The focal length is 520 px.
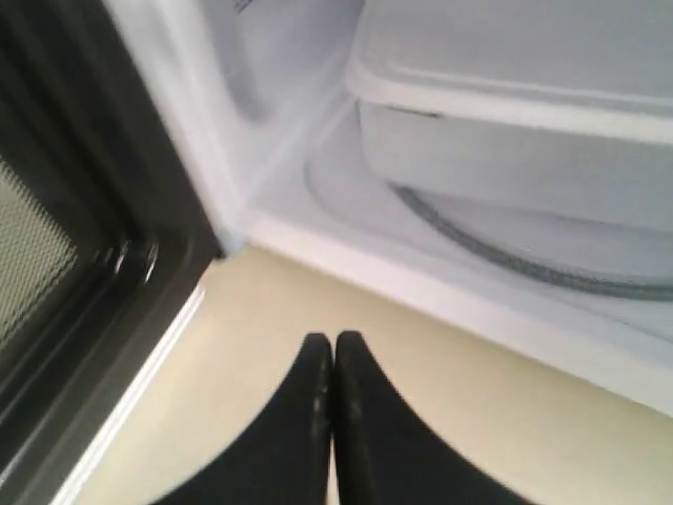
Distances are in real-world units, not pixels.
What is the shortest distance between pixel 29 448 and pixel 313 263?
150mm

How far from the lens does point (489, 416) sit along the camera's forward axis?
0.25m

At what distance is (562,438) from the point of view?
0.777 ft

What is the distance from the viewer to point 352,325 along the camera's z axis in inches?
11.08

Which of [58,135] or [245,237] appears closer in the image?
[58,135]

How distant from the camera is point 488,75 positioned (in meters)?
0.20

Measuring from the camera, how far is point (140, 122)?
9.12 inches

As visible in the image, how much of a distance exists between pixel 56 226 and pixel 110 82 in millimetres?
76

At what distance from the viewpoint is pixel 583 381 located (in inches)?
9.91

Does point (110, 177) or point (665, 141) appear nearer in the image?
point (665, 141)

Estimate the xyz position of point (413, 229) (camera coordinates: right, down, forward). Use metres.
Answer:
(0.039, -0.001, 0.258)

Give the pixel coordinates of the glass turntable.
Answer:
(505, 254)

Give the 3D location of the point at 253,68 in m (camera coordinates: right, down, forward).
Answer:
(-0.043, -0.085, 0.273)

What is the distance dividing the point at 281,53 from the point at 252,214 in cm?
9.3

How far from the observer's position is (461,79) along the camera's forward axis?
203 mm

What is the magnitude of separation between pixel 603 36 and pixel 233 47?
165 mm

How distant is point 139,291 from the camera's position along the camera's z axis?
0.27 metres
